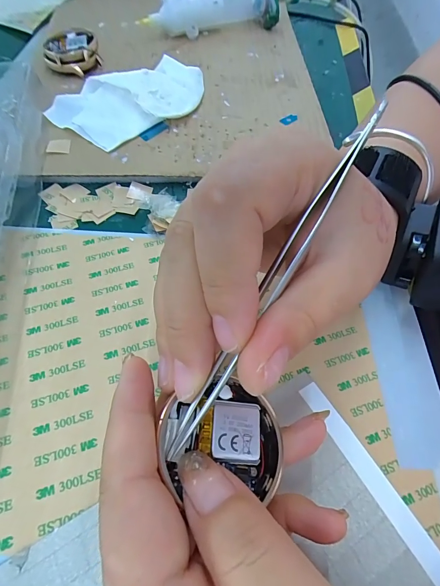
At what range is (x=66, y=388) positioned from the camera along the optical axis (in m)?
0.17

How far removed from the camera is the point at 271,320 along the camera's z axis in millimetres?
95

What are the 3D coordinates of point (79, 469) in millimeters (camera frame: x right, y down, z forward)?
(-61, 77, 148)

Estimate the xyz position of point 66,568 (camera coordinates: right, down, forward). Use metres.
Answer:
(-0.059, 0.106, 0.130)

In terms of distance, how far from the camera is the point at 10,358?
0.568ft

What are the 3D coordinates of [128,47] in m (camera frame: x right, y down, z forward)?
(-0.089, -0.241, 0.326)

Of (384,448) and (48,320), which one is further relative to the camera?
(48,320)

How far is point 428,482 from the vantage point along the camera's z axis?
5.85 inches

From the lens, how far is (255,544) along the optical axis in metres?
0.08

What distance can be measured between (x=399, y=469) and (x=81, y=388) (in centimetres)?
15.3

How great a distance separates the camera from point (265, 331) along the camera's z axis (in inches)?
3.68

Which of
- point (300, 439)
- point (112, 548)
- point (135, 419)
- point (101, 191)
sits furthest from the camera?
point (101, 191)

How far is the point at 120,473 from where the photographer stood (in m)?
0.09

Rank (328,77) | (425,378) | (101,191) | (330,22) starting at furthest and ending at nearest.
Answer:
(330,22)
(328,77)
(101,191)
(425,378)

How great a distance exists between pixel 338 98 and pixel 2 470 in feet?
1.19

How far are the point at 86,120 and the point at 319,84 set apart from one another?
0.22 metres

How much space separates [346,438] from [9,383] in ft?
0.54

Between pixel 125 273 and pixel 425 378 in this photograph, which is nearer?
pixel 425 378

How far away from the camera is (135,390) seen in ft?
0.35

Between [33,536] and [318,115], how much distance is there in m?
0.32

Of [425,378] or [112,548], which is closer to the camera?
[112,548]

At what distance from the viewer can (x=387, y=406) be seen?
16.6 cm

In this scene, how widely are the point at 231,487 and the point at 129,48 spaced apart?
386 millimetres
